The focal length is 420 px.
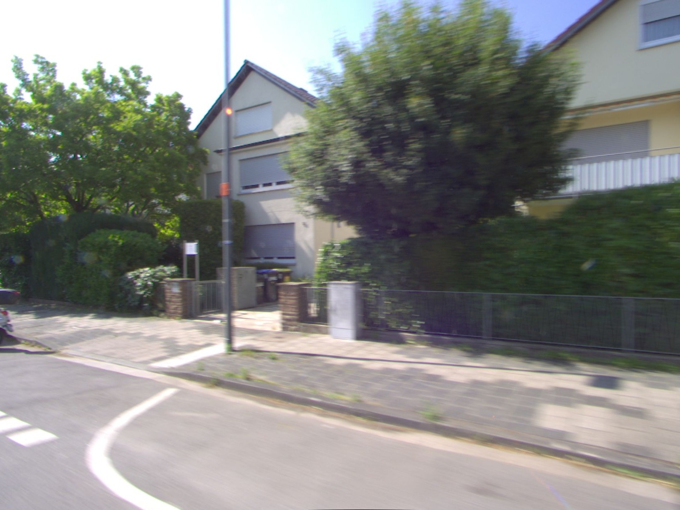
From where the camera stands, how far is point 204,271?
16.8 m

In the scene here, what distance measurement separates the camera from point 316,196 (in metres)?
7.95

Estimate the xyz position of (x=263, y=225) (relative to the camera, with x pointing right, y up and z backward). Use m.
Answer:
(-3.24, 1.23, -17.98)

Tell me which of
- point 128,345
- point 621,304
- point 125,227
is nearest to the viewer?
point 621,304

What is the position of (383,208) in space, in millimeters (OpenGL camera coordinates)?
(824, 844, -7907)

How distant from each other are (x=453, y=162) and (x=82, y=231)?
12.8 meters

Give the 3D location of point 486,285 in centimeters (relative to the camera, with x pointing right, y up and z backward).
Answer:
(248, -50, -693)

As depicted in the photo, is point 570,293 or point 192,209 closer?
point 570,293

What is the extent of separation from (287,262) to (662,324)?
44.1 ft

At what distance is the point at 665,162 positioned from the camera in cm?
1075

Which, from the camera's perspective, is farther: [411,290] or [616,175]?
[616,175]

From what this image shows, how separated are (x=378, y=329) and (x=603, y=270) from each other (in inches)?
156

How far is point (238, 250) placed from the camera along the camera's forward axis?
1743 centimetres

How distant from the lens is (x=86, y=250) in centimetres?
1407

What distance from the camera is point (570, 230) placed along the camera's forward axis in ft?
21.0

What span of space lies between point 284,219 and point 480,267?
1134 cm

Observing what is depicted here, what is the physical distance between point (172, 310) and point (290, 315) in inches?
169

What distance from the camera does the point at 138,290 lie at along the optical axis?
39.7 ft

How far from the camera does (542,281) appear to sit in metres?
6.43

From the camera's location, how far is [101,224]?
14474mm

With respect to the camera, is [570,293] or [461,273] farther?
[461,273]

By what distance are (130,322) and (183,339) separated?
2995mm

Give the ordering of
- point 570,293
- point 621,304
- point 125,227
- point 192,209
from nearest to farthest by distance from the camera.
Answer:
1. point 621,304
2. point 570,293
3. point 125,227
4. point 192,209
